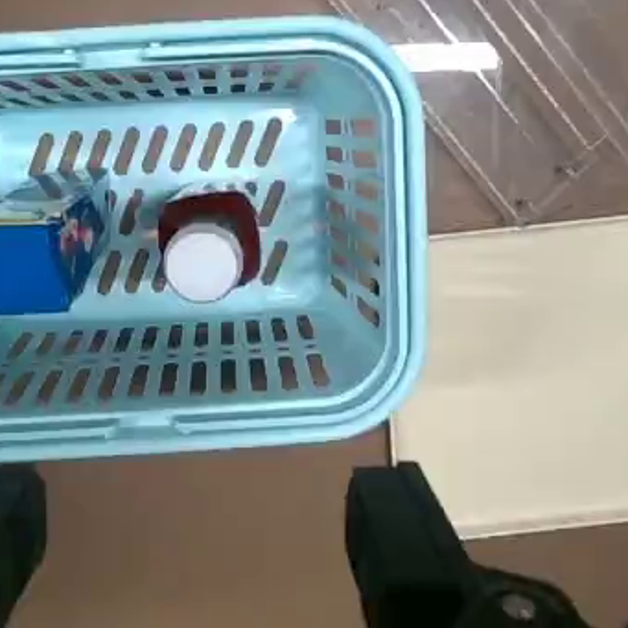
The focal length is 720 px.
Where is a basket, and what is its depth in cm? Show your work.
Position in the image: (129, 431)
Opposite edges: (111, 28), (137, 453)
Span in the image = sqrt((137 - 111)**2 + (453 - 28)**2) = 426 px
Physical span ~ 23.1 cm
Distance from the camera = focal length * physical span / span in the image = 720 * 23.1 / 426 = 39.0 cm
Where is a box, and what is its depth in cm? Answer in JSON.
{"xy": [19, 269], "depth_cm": 37.5}
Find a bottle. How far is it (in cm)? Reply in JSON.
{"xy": [207, 262], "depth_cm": 36.0}
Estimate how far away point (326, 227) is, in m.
0.551
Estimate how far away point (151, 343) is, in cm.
51.8
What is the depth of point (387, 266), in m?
0.404
